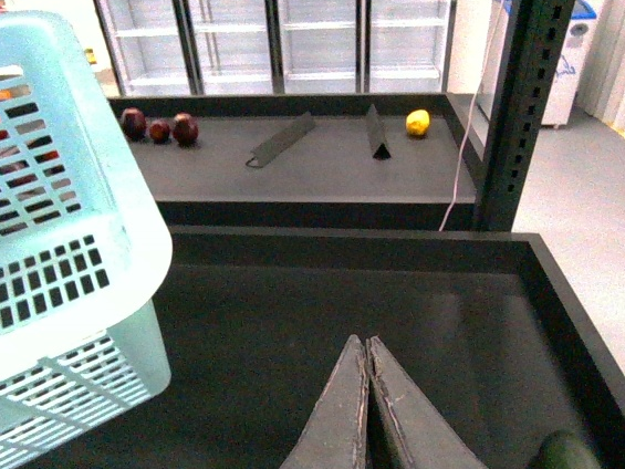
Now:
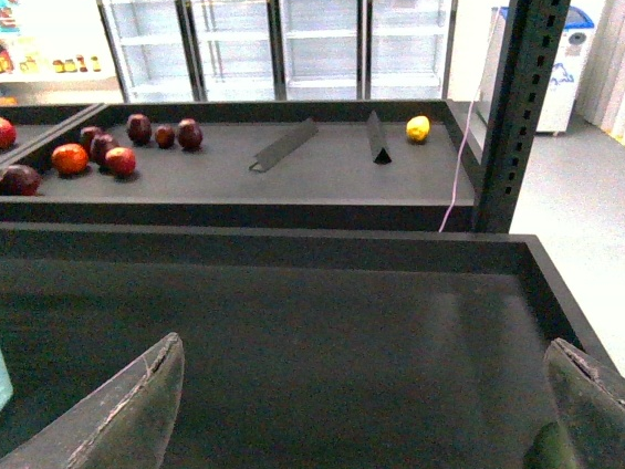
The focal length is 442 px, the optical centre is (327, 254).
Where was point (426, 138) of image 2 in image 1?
[426, 133]
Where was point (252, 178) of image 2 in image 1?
[249, 174]
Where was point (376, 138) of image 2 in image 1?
[375, 133]
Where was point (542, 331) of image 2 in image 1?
[545, 333]
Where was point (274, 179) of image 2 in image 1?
[272, 175]
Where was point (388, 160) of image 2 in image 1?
[388, 156]
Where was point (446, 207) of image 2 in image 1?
[447, 204]
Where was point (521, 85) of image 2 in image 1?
[525, 80]
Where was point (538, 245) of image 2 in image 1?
[540, 243]
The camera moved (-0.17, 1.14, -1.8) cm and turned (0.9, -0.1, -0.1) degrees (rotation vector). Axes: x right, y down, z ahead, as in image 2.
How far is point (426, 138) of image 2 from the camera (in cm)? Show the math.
Match in image 1: (426, 133)
Lens distortion: small
With the camera's turn undone = (426, 133) rotated by (-0.9, 0.1, 0.1) degrees = (427, 141)
Disparity in y = 141 − 138 = 3 px, too small to triangulate
Depth ≈ 130.5 cm
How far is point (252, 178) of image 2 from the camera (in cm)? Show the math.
Match in image 1: (249, 174)
Lens distortion: small
With the camera's turn undone = (249, 174) rotated by (-0.9, 0.1, 0.1) degrees = (250, 181)
Disparity in y = 181 − 178 = 3 px, too small to triangulate
Depth ≈ 110.0 cm
